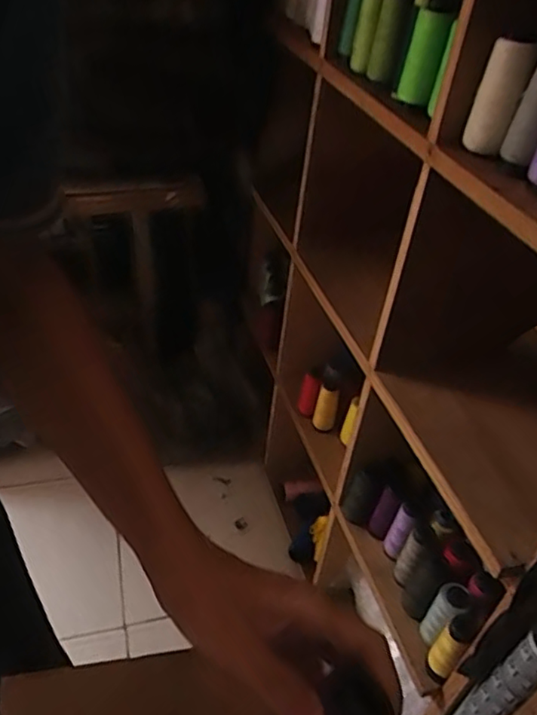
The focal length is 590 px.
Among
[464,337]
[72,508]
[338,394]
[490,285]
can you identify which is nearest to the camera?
[490,285]

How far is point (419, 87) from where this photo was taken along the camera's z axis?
0.663 meters

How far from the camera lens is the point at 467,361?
0.915 meters

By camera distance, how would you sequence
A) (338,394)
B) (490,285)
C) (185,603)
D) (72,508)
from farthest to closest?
(72,508)
(338,394)
(490,285)
(185,603)

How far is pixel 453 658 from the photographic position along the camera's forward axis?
75.5 centimetres

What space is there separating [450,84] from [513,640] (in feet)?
1.988

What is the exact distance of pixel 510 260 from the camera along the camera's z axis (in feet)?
2.392

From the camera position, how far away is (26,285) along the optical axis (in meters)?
0.374

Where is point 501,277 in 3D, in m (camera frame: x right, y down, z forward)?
(0.302, -0.103, 0.756)

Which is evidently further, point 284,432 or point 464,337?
point 284,432

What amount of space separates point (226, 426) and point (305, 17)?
0.932 metres

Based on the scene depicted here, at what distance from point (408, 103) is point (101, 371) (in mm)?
515

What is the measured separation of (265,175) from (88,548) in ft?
2.924

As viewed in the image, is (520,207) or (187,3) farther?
(187,3)

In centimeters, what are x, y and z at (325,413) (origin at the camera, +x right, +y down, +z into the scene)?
(11.0, 10.8, 113.4)

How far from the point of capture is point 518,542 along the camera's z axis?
2.040 feet

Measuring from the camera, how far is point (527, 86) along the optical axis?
52.6cm

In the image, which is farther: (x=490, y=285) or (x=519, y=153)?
(x=490, y=285)

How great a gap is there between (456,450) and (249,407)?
81.9 cm

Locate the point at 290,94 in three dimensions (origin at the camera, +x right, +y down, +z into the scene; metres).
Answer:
(0.041, -0.488, 1.090)

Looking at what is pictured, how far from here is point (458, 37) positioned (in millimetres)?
557

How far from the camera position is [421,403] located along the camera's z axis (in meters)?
0.784

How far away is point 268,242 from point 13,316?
103.6cm
